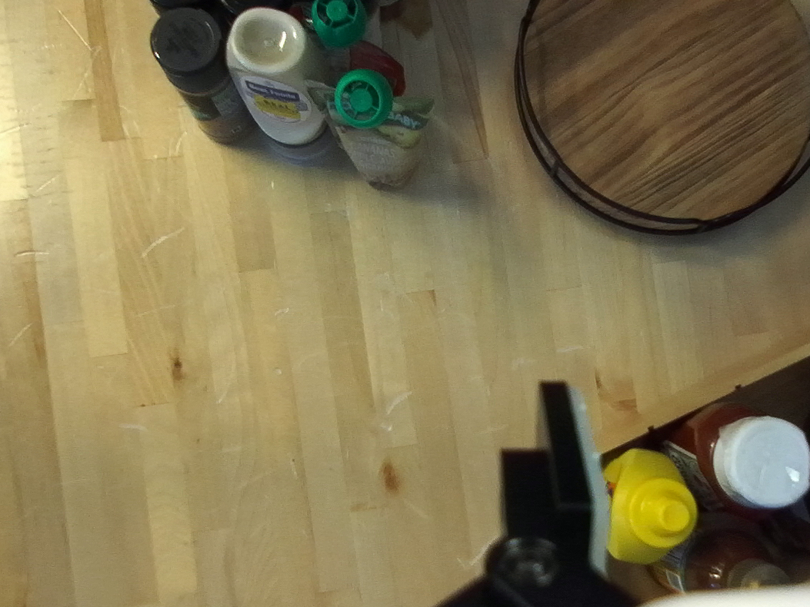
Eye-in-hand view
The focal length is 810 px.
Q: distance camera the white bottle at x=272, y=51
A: Its depth is about 47.4 centimetres.
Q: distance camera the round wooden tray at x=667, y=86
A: Its depth is about 60.4 centimetres.
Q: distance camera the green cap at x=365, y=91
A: Its depth is about 45.5 centimetres.
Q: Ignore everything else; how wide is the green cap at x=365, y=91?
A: 3.3 centimetres
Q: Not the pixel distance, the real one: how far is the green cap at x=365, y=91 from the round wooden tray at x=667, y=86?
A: 26.1 centimetres or so.
